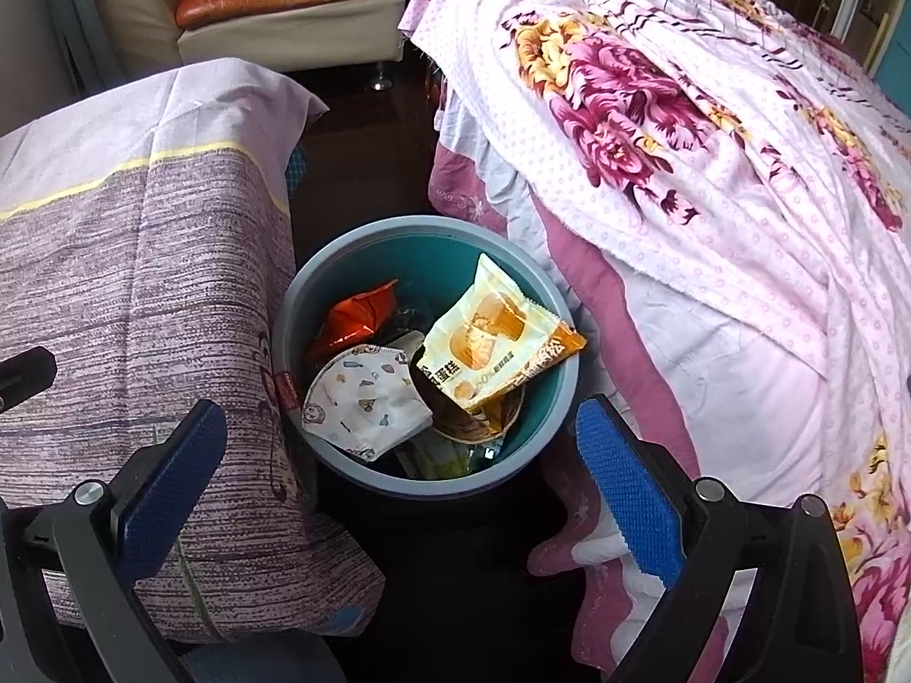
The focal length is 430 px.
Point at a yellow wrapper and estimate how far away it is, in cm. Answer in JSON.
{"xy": [496, 340], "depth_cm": 33.8}
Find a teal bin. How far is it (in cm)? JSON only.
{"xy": [430, 255], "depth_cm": 40.1}
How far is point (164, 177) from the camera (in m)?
0.336
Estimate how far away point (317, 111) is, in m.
0.571
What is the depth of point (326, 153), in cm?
116.8
